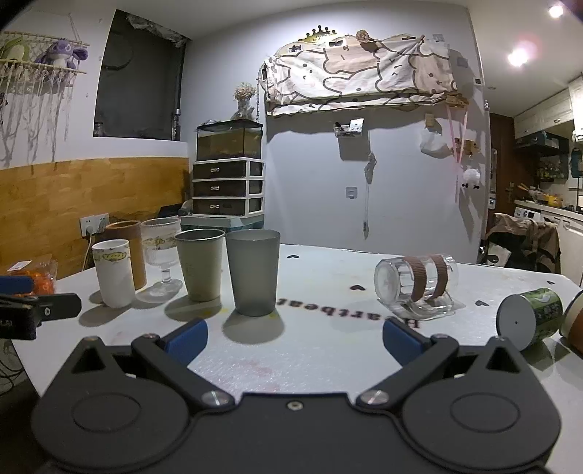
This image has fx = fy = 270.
**Which lies at the greater depth: pixel 117,287 or pixel 202,109?**
Pixel 202,109.

**Of pixel 442,176 and pixel 453,392, which one is farther from the camera?**
Pixel 442,176.

**distance from camera to pixel 206,114?**
56.2 inches.

